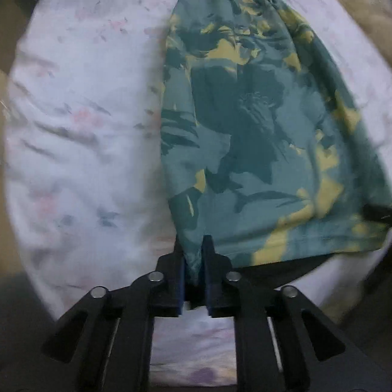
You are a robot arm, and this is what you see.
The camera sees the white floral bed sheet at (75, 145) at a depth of 11.8 centimeters.
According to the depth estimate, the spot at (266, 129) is 13.7 centimeters from the camera.
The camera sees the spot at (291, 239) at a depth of 13.8 centimeters.
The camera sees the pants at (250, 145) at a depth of 13.5 centimeters.
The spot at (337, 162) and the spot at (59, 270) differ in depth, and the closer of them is the spot at (59, 270).
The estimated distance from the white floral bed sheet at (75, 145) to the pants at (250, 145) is 13.6 centimeters.
